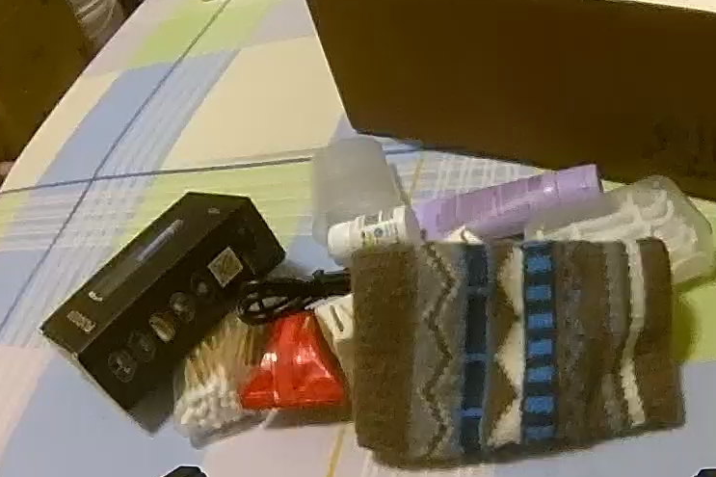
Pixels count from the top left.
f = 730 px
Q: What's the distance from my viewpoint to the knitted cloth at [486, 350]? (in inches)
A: Looks like 12.1in.
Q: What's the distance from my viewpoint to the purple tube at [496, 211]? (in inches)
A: Looks like 15.4in.
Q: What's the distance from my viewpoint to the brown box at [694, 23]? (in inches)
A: Looks like 12.0in.
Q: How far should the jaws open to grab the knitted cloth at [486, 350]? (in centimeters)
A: 8.8cm, roughly.
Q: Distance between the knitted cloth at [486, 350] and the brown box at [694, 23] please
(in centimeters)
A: About 17.9cm apart.
